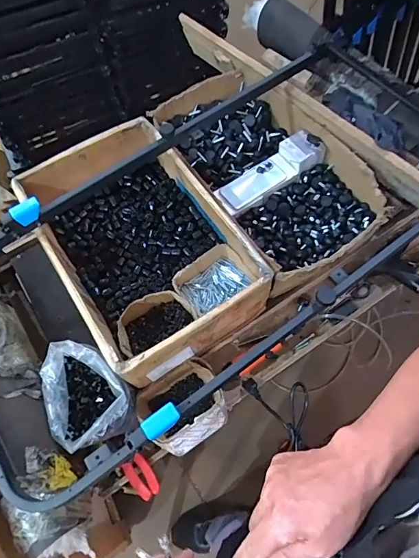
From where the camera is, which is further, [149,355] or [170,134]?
[170,134]

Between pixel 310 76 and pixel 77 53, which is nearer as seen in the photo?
pixel 310 76

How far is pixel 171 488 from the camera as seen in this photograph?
4.346ft

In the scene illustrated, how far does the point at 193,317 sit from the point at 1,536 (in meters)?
0.488

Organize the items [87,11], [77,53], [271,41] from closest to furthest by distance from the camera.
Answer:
[271,41], [87,11], [77,53]

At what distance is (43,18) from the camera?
146.9 centimetres

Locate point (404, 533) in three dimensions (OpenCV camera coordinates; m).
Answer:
(0.166, 0.216, 0.322)

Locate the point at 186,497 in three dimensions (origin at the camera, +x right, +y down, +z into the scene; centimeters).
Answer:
(-8.0, 76.5, 134.0)

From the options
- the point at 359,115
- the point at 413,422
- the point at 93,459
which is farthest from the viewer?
the point at 359,115

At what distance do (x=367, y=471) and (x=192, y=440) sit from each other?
434 mm

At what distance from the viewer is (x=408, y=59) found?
1.039m

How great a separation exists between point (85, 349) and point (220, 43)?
86.9 cm

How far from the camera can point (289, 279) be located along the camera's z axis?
0.783 metres

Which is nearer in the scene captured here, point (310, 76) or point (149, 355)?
point (149, 355)

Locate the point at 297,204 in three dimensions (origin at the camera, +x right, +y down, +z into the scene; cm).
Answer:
(21.4, -18.0, 92.5)

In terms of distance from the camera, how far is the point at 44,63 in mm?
1673

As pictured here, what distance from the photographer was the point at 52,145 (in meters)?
1.889

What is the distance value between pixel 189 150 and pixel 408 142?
0.516 metres

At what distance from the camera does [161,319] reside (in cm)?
85.0

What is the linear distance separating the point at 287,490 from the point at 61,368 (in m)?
0.492

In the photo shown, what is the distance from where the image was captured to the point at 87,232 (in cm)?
94.3

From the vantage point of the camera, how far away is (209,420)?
73.1cm
